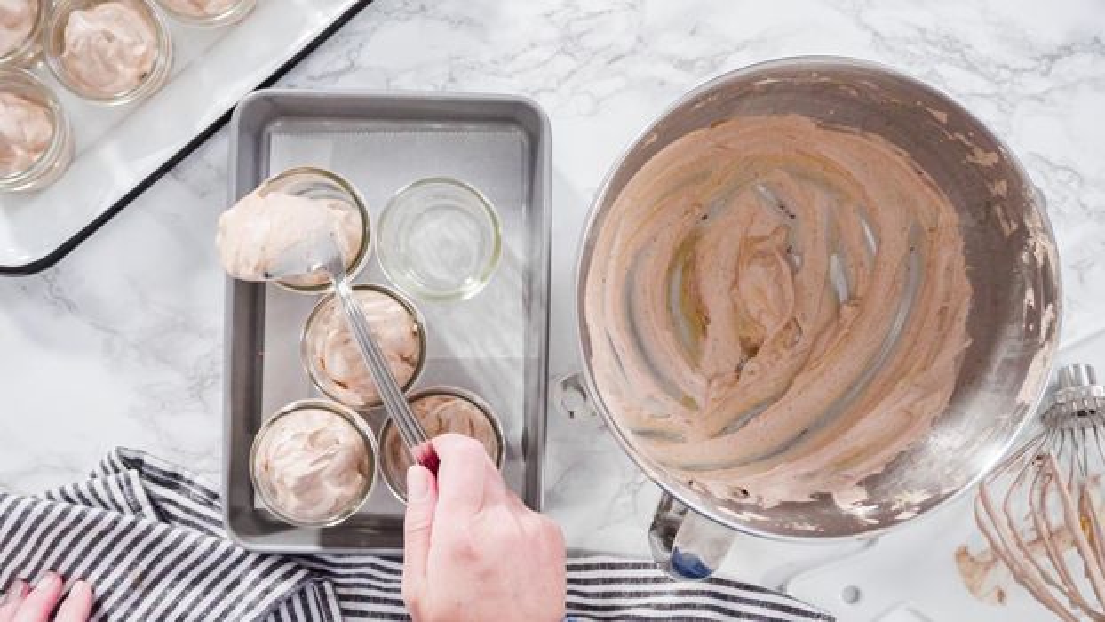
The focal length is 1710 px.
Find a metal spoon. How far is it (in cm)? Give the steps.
Pixel: (359, 327)
Endpoints: (301, 240), (436, 473)
Apparent size = √((436 − 301)² + (473 − 240)²) = 269 px
True size ≈ 13.2 cm
Distance from the camera = focal length × true size / apparent size = 1710 × 13.2 / 269 = 83.9 cm
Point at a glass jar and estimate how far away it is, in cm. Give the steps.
Pixel: (400, 452)
Endpoints: (381, 462), (489, 407)
Apparent size = √((489 − 381)² + (462 − 407)²) = 121 px
True size ≈ 6.4 cm
Distance from the camera = focal length × true size / apparent size = 1710 × 6.4 / 121 = 90.4 cm
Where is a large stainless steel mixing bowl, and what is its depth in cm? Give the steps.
Pixel: (992, 310)
Endpoints: (825, 537), (917, 82)
Apparent size = √((917 − 825)² + (537 − 82)²) = 464 px
True size ≈ 21.4 cm
Distance from the camera = focal length × true size / apparent size = 1710 × 21.4 / 464 = 78.9 cm
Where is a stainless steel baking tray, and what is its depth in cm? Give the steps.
Pixel: (455, 329)
Endpoints: (334, 550), (437, 95)
Apparent size = √((437 − 334)² + (550 − 95)²) = 467 px
True size ≈ 24.7 cm
Distance from the camera = focal length × true size / apparent size = 1710 × 24.7 / 467 = 90.4 cm
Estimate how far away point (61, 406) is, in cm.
94.3
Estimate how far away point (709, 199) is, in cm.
83.8
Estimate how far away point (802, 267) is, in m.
0.854
